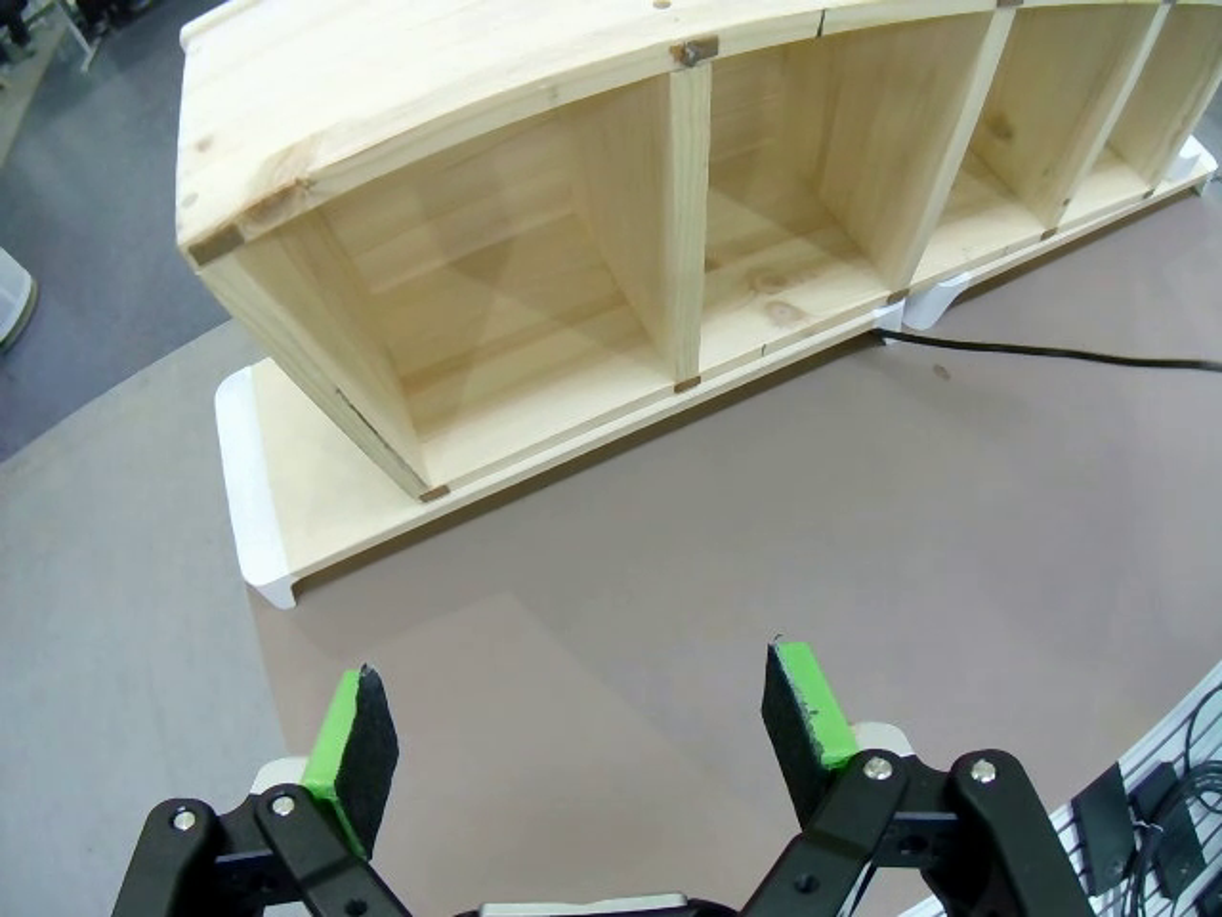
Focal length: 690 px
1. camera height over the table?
about 48.7 centimeters
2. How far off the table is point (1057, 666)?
about 0.0 centimeters
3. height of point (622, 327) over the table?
about 6.8 centimeters
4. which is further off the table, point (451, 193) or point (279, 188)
point (279, 188)
